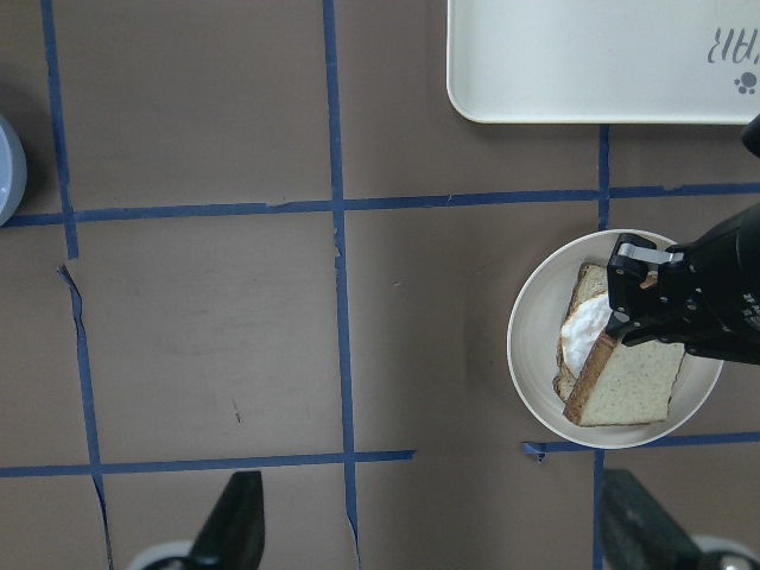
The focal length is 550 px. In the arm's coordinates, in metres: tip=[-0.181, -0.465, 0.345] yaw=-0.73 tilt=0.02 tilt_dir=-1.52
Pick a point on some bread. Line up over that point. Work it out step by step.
Bread: at (591, 276)
Spot straight below the gripper: (390, 302)
Error right in the picture ~ 0.179 m
Error up in the picture ~ 0.025 m
Picture right, in the arm's axes = (cos(yaw), sin(yaw)) = (cos(-0.73), sin(-0.73)) = (0.745, -0.667)
Picture up, in the arm's axes = (-sin(yaw), cos(yaw)) = (0.667, 0.745)
Move = error right * picture right + error up * picture up = 0.179 * (0.745, -0.667) + 0.025 * (0.667, 0.745) = (0.150, -0.101) m
Target = tip + move = (-0.181, -0.465) + (0.150, -0.101) = (-0.031, -0.566) m
Distance to move = sqrt(0.150**2 + (-0.101)**2) = 0.181 m
Lined up before the move (within 0.02 m)? 0.181 >= 0.02, so no
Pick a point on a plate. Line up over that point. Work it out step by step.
Plate: at (542, 302)
Spot straight below the gripper: (390, 302)
Error right in the picture ~ 0.139 m
Error up in the picture ~ -0.001 m
Picture right, in the arm's axes = (cos(yaw), sin(yaw)) = (cos(-0.73), sin(-0.73)) = (0.745, -0.667)
Picture up, in the arm's axes = (-sin(yaw), cos(yaw)) = (0.667, 0.745)
Move = error right * picture right + error up * picture up = 0.139 * (0.745, -0.667) + (-0.001) * (0.667, 0.745) = (0.103, -0.093) m
Target = tip + move = (-0.181, -0.465) + (0.103, -0.093) = (-0.078, -0.558) m
Distance to move = sqrt(0.103**2 + (-0.093)**2) = 0.139 m
Lined up before the move (within 0.02 m)? 0.139 >= 0.02, so no
